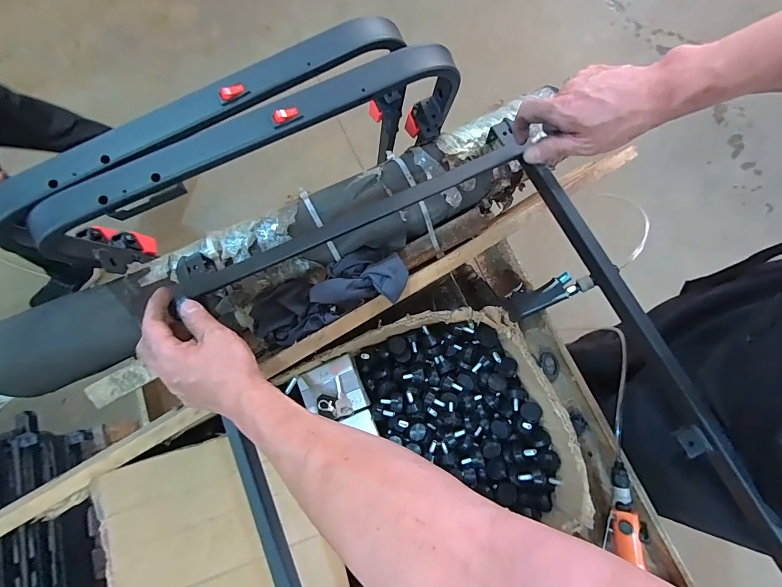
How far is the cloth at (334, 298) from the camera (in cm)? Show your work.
Endpoints: (252, 327), (405, 264)
Real span ≈ 22.6 cm
Span in pixels = √((405 - 252)² + (327 - 264)²) = 165 px
Focal length ≈ 370 px
Depth = focal length · real span / span in pixels = 370 · 22.6 / 165 = 50.7 cm
